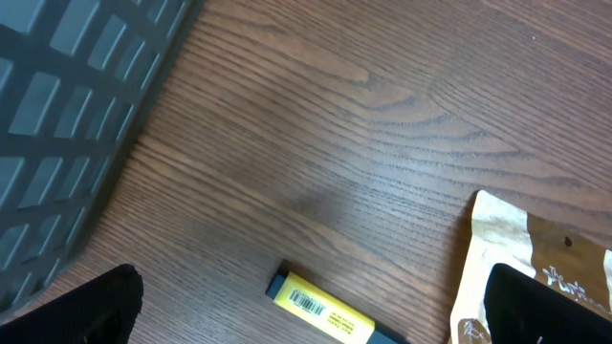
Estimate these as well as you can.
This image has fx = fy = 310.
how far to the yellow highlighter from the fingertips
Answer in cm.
14.1 cm
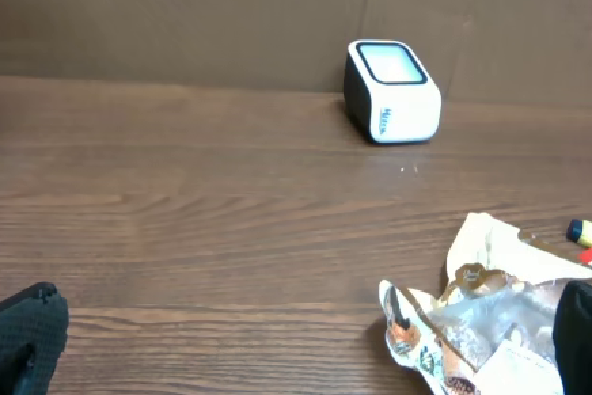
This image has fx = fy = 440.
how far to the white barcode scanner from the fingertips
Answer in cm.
41.5 cm
